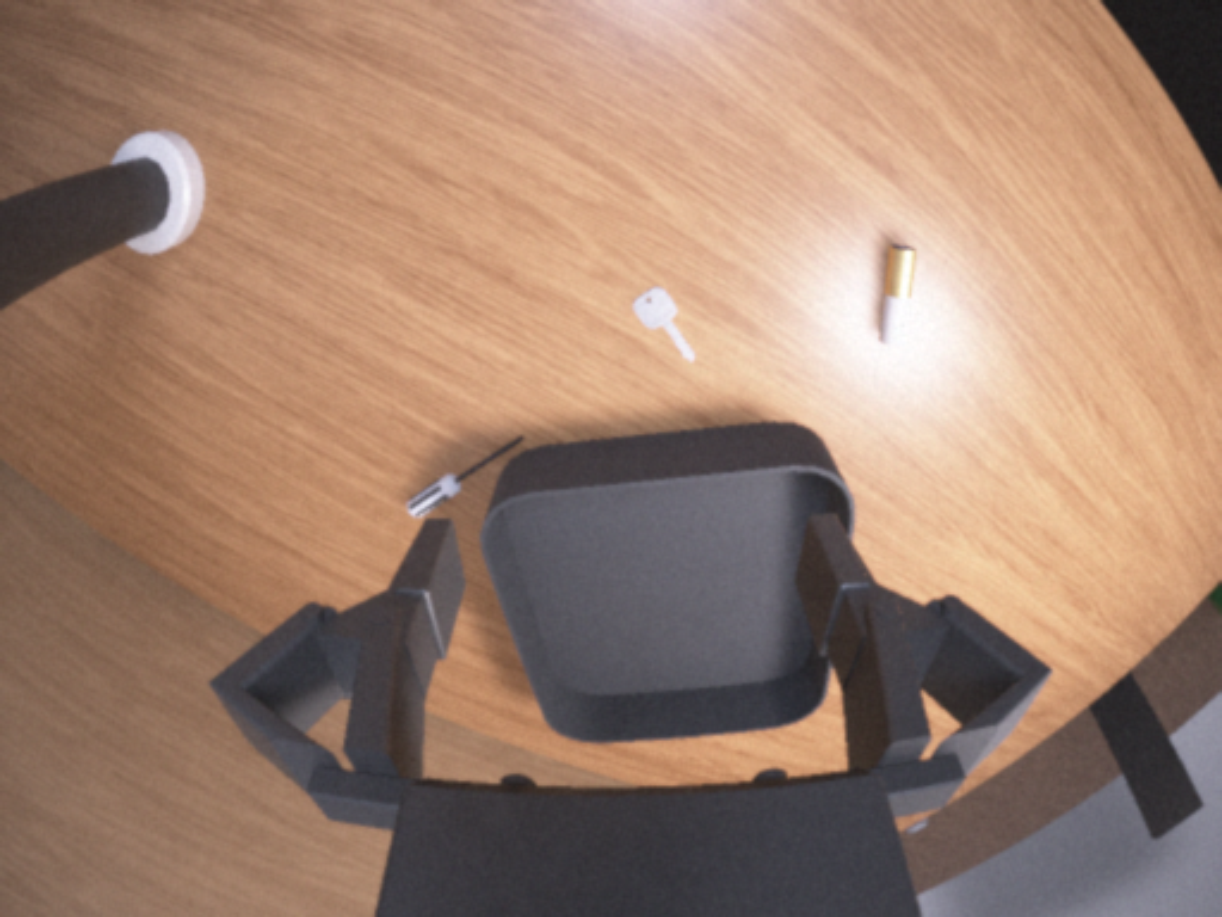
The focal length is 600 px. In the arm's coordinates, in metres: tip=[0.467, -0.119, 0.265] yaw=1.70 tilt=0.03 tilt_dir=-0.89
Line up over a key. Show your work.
Key: pixel (659, 316)
Where the gripper would land: (631, 274)
Gap right in the picture ~ 0.018 m
Gap up in the picture ~ -0.027 m
Picture right, in the arm's axes = (cos(yaw), sin(yaw)) = (cos(1.70), sin(1.70)) = (-0.129, 0.992)
Picture up, in the arm's axes = (-sin(yaw), cos(yaw)) = (-0.992, -0.129)
Move = gap right * picture right + gap up * picture up = 0.018 * (-0.129, 0.992) + (-0.027) * (-0.992, -0.129) = (0.024, 0.021) m
Goal = tip + move = (0.467, -0.119) + (0.024, 0.021) = (0.491, -0.098) m
Distance to move = sqrt(0.024**2 + 0.021**2) = 0.032 m
Lined up before the move (within 0.02 m)? 0.032 >= 0.02, so no
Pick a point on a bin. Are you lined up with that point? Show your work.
Bin: pixel (664, 579)
Where the gripper would land: (631, 274)
Gap right in the picture ~ 0.028 m
Gap up in the picture ~ -0.247 m
Picture right, in the arm's axes = (cos(yaw), sin(yaw)) = (cos(1.70), sin(1.70)) = (-0.129, 0.992)
Picture up, in the arm's axes = (-sin(yaw), cos(yaw)) = (-0.992, -0.129)
Move = gap right * picture right + gap up * picture up = 0.028 * (-0.129, 0.992) + (-0.247) * (-0.992, -0.129) = (0.241, 0.060) m
Goal = tip + move = (0.467, -0.119) + (0.241, 0.060) = (0.708, -0.059) m
Distance to move = sqrt(0.241**2 + 0.060**2) = 0.248 m
Lined up (within 0.02 m)? 0.248 >= 0.02, so no
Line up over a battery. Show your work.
Battery: pixel (898, 294)
Where the gripper would land: (631, 274)
Gap right in the picture ~ 0.168 m
Gap up in the picture ~ -0.001 m
Picture right, in the arm's axes = (cos(yaw), sin(yaw)) = (cos(1.70), sin(1.70)) = (-0.129, 0.992)
Picture up, in the arm's axes = (-sin(yaw), cos(yaw)) = (-0.992, -0.129)
Move = gap right * picture right + gap up * picture up = 0.168 * (-0.129, 0.992) + (-0.001) * (-0.992, -0.129) = (-0.021, 0.167) m
Goal = tip + move = (0.467, -0.119) + (-0.021, 0.167) = (0.446, 0.048) m
Distance to move = sqrt((-0.021)**2 + 0.167**2) = 0.168 m
Lined up before the move (within 0.02 m)? 0.168 >= 0.02, so no
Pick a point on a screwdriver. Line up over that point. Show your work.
Screwdriver: pixel (449, 485)
Where the gripper would land: (631, 274)
Gap right in the picture ~ -0.131 m
Gap up in the picture ~ -0.148 m
Picture right, in the arm's axes = (cos(yaw), sin(yaw)) = (cos(1.70), sin(1.70)) = (-0.129, 0.992)
Picture up, in the arm's axes = (-sin(yaw), cos(yaw)) = (-0.992, -0.129)
Move = gap right * picture right + gap up * picture up = -0.131 * (-0.129, 0.992) + (-0.148) * (-0.992, -0.129) = (0.164, -0.111) m
Goal = tip + move = (0.467, -0.119) + (0.164, -0.111) = (0.631, -0.230) m
Distance to move = sqrt(0.164**2 + (-0.111)**2) = 0.198 m
Lined up before the move (within 0.02 m)? 0.198 >= 0.02, so no
